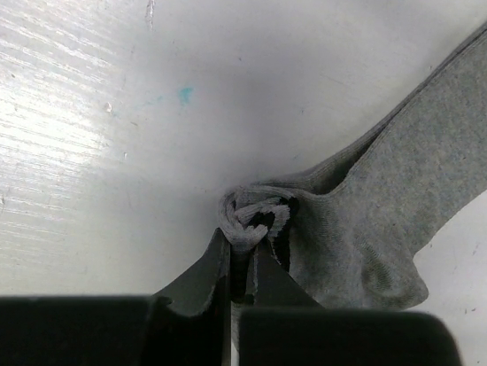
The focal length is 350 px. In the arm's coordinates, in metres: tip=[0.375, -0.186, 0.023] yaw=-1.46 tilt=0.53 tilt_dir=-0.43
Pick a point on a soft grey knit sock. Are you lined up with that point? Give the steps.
Soft grey knit sock: at (354, 216)
Spot straight below the gripper: (238, 222)
Offset right in the image ≈ 0.057 m
Offset up in the image ≈ -0.002 m
Image right, in the arm's axes = (cos(yaw), sin(yaw)) = (cos(-1.46), sin(-1.46)) = (0.111, -0.994)
Image up, in the arm's axes = (-sin(yaw), cos(yaw)) = (0.994, 0.111)
Move = offset right × image right + offset up × image up = 0.057 × (0.111, -0.994) + (-0.002) × (0.994, 0.111) = (0.004, -0.057) m
Goal = tip + move = (0.375, -0.186) + (0.004, -0.057) = (0.379, -0.243) m
Length of the move = √(0.004² + (-0.057)²) = 0.057 m
Lined up (within 0.02 m)? 0.057 ≥ 0.02, so no
